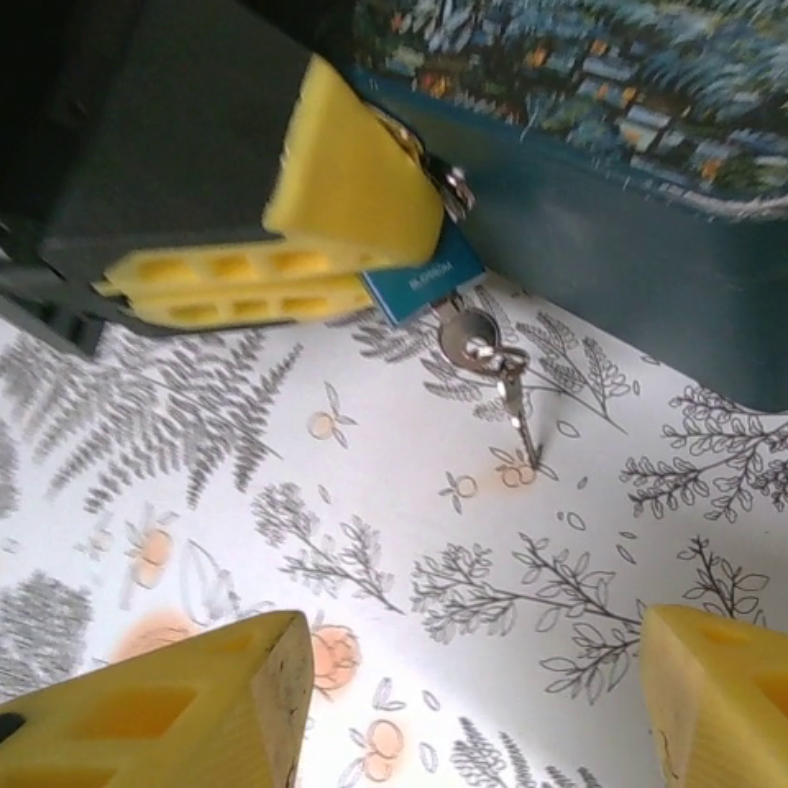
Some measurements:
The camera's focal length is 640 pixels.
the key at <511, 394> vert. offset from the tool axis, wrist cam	0.4cm up
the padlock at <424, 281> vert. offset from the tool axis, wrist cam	3.5cm up
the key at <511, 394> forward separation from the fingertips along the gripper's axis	7.5cm
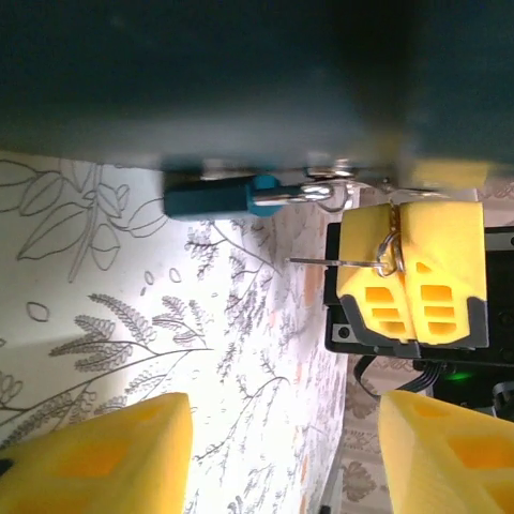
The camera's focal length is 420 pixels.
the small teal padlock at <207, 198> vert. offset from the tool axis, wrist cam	3.9cm up
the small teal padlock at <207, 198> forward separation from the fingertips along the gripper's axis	3.2cm
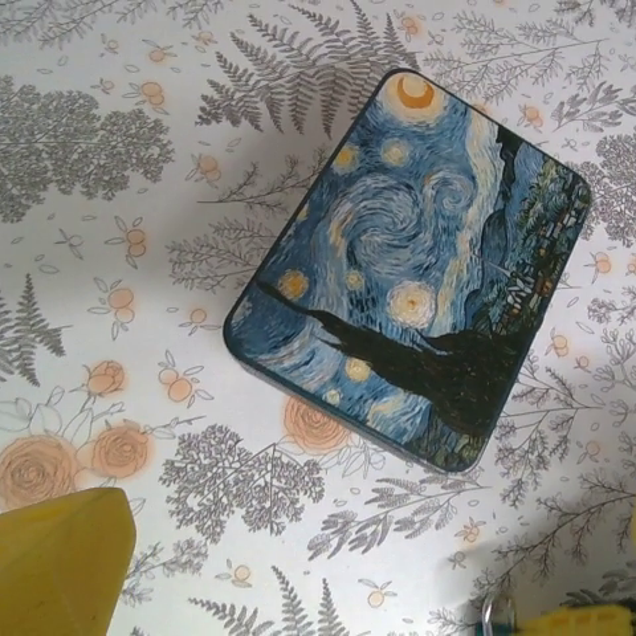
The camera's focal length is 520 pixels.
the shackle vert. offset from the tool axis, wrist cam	20.3cm down
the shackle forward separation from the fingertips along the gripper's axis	11.7cm
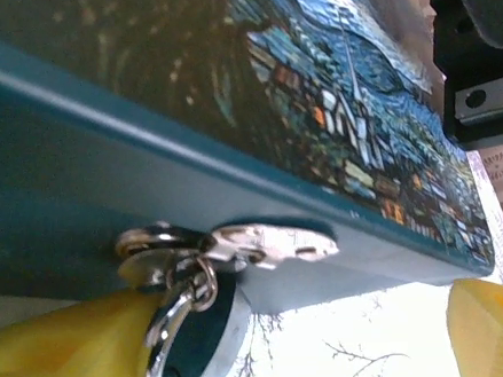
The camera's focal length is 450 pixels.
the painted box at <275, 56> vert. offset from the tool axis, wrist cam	5.5cm up
